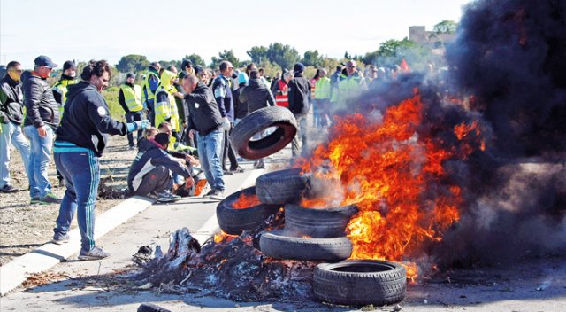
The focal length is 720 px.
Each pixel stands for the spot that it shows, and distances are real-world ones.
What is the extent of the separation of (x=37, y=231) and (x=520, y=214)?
6527mm

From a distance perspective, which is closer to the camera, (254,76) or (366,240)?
(366,240)

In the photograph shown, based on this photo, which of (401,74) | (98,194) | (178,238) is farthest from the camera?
(98,194)

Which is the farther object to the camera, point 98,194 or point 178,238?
point 98,194

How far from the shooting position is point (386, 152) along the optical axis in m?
8.38

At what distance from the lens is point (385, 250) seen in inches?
310

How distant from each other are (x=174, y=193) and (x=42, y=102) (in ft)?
9.31

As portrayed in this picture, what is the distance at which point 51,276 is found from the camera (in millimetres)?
7910

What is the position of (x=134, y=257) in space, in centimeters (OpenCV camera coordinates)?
(-174, 119, 848)

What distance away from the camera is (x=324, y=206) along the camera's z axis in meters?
8.47

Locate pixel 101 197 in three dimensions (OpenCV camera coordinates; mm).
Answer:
(-3292, 745, 13055)

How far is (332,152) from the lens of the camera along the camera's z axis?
873 cm

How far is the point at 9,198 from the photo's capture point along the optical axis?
12.9 meters

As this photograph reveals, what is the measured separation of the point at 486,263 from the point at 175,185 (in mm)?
6829

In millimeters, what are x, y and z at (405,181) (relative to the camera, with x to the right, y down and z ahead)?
(1393, 287, 8195)

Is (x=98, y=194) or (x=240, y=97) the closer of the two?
(x=98, y=194)

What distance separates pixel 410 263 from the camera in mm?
7754

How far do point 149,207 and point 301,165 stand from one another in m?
4.18

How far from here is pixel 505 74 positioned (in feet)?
29.8

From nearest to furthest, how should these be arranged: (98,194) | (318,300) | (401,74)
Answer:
(318,300)
(401,74)
(98,194)

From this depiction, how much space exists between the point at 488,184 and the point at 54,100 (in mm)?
7665

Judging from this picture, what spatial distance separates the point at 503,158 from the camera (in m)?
8.80

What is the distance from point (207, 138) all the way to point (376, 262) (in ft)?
20.5
